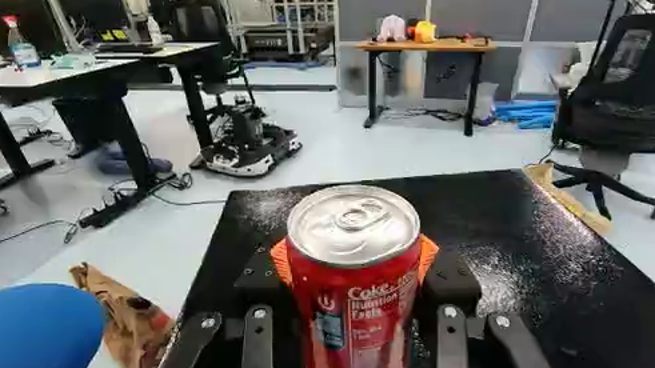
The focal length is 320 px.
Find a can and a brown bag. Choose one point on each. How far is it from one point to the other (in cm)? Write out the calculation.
Can: pixel (354, 235), depth ≈ 12.9 cm
Brown bag: pixel (136, 335), depth ≈ 93.4 cm
Difference in the image plane ≈ 76.8 cm
Depth difference = 93.4 − 12.9 = 80.5 cm
Distance = √(difference in the image plane² + depth difference²) = √(76.8² + 80.5²) = 111.3 cm
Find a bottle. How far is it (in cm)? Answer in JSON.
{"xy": [24, 52], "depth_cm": 158.4}
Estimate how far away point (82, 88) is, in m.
1.386
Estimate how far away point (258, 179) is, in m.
2.132
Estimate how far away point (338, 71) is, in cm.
318.9
